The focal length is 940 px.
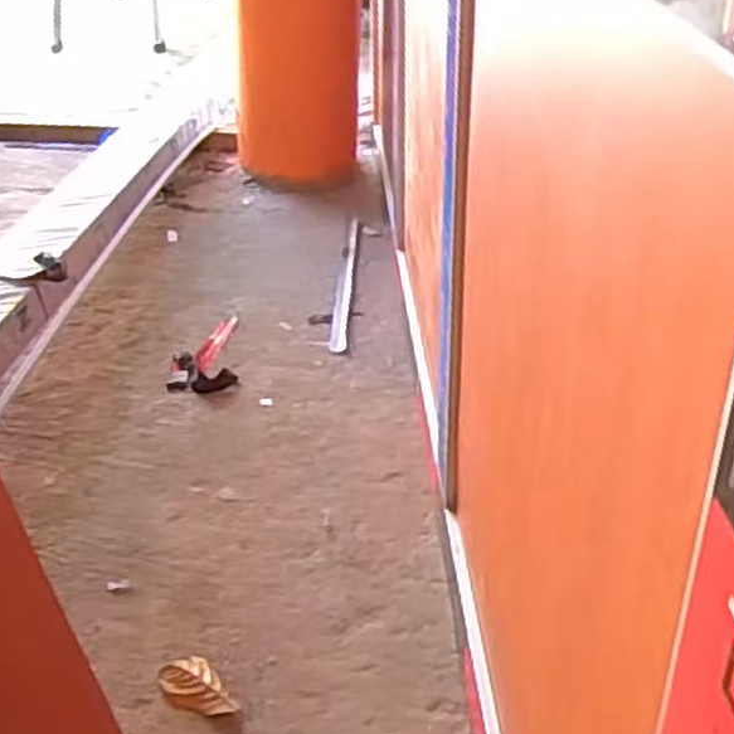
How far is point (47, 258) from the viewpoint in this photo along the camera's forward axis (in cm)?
131.0

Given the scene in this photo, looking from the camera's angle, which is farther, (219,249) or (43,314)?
(219,249)

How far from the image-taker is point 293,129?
6.286 ft

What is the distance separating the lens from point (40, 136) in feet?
6.688

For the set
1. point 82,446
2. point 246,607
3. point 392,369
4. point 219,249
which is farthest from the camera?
point 219,249

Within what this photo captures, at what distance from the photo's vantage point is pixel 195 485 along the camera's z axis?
1.179 metres

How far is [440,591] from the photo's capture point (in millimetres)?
1059

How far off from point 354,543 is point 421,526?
84 mm

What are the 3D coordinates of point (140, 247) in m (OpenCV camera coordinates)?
(-0.420, -0.222, 1.695)

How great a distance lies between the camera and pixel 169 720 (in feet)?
2.926

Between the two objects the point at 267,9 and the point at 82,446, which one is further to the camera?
the point at 267,9

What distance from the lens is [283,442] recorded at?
49.84 inches

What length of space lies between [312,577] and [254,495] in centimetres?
15.3

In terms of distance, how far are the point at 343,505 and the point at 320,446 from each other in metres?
0.123

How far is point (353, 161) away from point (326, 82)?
17.9cm

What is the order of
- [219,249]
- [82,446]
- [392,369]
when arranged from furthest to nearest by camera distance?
[219,249]
[392,369]
[82,446]

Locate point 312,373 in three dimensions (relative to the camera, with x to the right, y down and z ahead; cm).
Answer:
(-8.3, 1.0, 140.3)

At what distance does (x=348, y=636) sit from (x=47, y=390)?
581 millimetres

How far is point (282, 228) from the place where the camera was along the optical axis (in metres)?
1.798

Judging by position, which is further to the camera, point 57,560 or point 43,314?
point 43,314

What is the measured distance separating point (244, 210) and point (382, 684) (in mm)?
1137

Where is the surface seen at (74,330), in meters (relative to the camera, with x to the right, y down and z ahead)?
(-0.458, -0.057, 1.422)

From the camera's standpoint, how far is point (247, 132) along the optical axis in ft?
6.202
